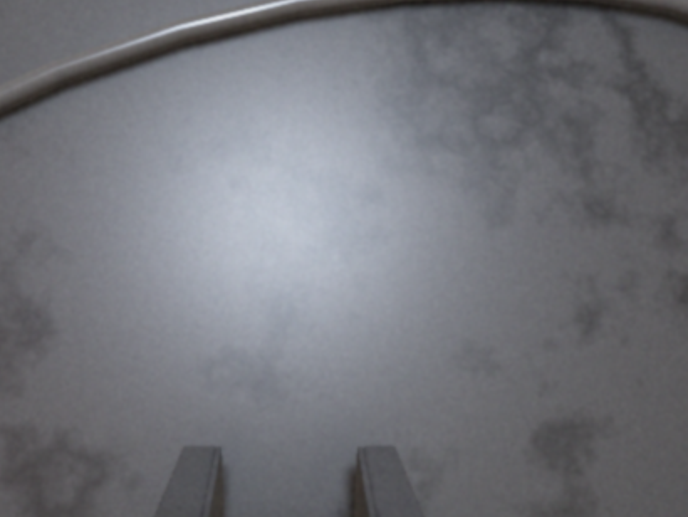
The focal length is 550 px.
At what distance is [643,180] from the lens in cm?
16.4

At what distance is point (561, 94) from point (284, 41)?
0.271 feet

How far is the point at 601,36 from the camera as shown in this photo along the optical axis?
17.3cm

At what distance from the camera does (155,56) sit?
15.5cm

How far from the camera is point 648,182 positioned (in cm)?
16.4

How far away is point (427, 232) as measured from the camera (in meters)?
0.153

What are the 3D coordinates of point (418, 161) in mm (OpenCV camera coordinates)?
(20, -27, 157)

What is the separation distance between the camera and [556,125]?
16.5cm

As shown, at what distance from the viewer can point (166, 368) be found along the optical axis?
0.137 m

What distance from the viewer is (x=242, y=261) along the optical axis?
0.145m

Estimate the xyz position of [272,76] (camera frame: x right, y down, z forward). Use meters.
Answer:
(-0.021, -0.053, 0.158)

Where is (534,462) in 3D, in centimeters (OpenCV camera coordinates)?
(4.6, 5.0, 14.4)

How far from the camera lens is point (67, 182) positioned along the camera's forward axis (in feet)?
0.472
